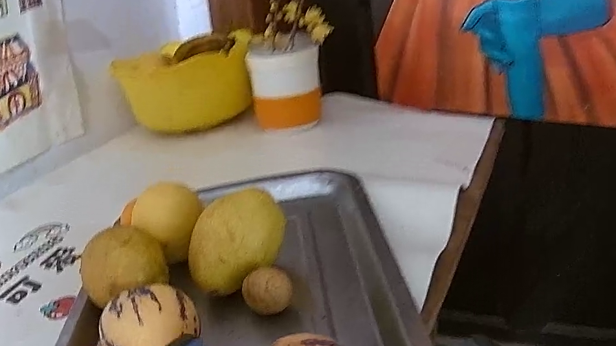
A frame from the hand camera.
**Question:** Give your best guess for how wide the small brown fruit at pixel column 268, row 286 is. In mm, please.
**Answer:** 28 mm

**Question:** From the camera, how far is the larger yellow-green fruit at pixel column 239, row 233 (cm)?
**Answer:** 27.7 cm

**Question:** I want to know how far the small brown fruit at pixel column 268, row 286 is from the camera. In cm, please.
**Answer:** 26.2 cm

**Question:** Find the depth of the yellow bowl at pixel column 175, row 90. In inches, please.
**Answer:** 20.6 in

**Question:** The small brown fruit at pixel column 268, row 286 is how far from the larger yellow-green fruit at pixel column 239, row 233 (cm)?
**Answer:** 3.8 cm

